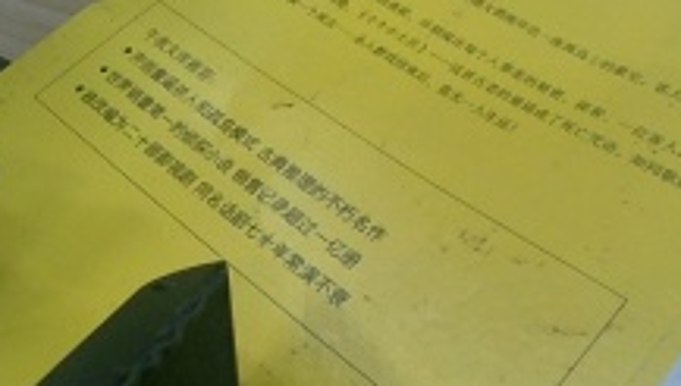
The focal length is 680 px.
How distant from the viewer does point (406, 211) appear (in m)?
0.115

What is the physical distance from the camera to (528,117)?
0.400ft

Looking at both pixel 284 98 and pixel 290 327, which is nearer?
pixel 290 327

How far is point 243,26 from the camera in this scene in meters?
0.151

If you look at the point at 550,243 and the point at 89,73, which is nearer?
the point at 550,243

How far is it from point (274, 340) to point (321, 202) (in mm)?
26

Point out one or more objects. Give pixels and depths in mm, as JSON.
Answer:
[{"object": "book", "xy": [393, 249], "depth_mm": 111}]

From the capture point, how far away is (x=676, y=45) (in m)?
0.125

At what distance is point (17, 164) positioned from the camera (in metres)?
0.141

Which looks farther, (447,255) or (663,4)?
(663,4)

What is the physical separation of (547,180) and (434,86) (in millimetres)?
31

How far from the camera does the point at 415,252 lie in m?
0.110

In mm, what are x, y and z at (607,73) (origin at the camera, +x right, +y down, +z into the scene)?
(50, -22, 124)

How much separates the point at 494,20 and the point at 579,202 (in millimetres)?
47

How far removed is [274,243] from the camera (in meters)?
0.117

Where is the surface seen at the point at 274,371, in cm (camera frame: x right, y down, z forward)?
(-1.0, 2.7, 10.2)

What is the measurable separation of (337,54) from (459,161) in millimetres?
38

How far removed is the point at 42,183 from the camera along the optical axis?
0.137m
